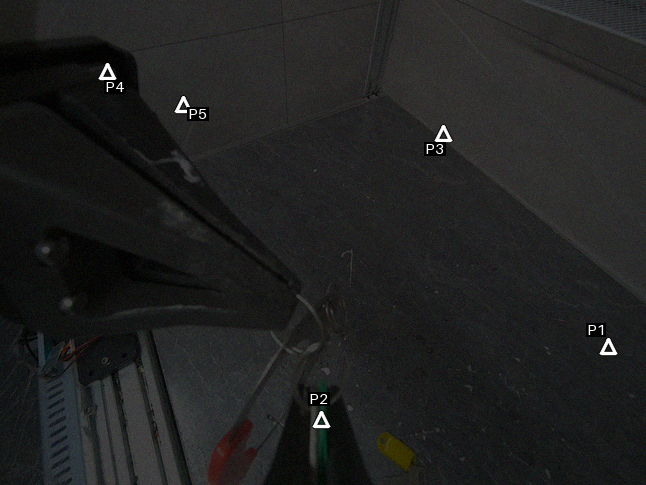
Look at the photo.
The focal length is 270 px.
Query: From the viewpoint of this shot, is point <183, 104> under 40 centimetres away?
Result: no
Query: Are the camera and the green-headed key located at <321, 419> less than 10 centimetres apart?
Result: yes
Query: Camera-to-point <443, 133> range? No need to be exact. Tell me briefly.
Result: 68 centimetres from the camera.
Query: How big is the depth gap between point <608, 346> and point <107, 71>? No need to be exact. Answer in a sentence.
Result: Point <608, 346> sits 32 centimetres further back.
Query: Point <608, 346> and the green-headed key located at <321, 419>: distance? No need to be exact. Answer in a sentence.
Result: I get 57 centimetres.
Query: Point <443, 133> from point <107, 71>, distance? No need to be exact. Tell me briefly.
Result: Roughly 72 centimetres.
